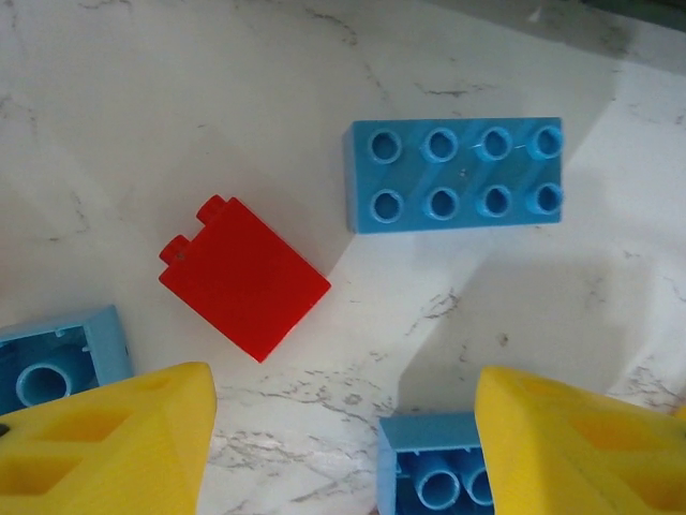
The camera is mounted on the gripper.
<question>Of the two objects the blue eight-stud brick at column 457, row 175 and the red brick at column 244, row 281, which is at the smaller distance from the gripper's fingertips?</question>
<answer>the red brick</answer>
<question>in this photo, which way does the overturned blue brick at column 430, row 473 have to slide to end up at the red brick at column 244, row 281: right or left?</question>
<answer>left</answer>
<question>Determine whether a 2.1 cm forward translation of the gripper leaves the fingertips short of the point level with the overturned blue brick at column 430, row 473. Yes or no?</question>
<answer>no</answer>
<question>If someone slid the red brick at column 244, row 281 over to the overturned blue brick at column 430, row 473, would it travel up or down in the frame?</question>
<answer>down</answer>
